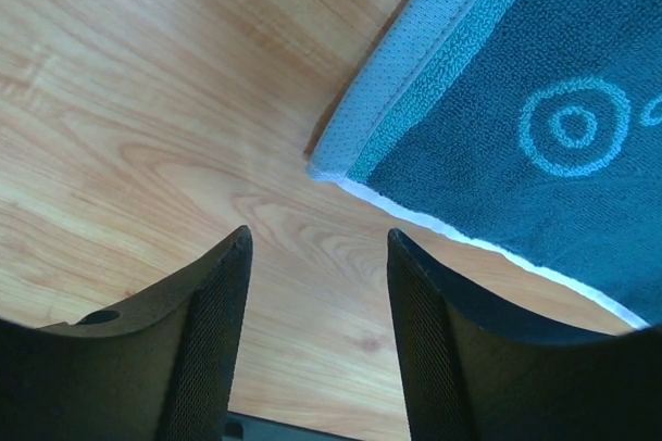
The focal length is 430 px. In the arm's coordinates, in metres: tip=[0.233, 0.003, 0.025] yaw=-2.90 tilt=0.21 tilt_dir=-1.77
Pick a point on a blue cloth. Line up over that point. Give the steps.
Blue cloth: at (521, 139)
Going straight down, the gripper lands at: (313, 199)
Offset right in the image ≈ 0.075 m
Offset up in the image ≈ 0.027 m
Image right, in the arm's axes = (cos(yaw), sin(yaw)) = (cos(-2.90), sin(-2.90)) = (-0.971, -0.239)
Image up, in the arm's axes = (-sin(yaw), cos(yaw)) = (0.239, -0.971)
Move = offset right · image right + offset up · image up = 0.075 · (-0.971, -0.239) + 0.027 · (0.239, -0.971) = (-0.066, -0.044) m
Goal = tip + move = (0.233, 0.003) + (-0.066, -0.044) = (0.167, -0.041) m
Length of the move = √((-0.066)² + (-0.044)²) = 0.079 m
Lined up before the move (within 0.02 m)? 0.079 ≥ 0.02, so no
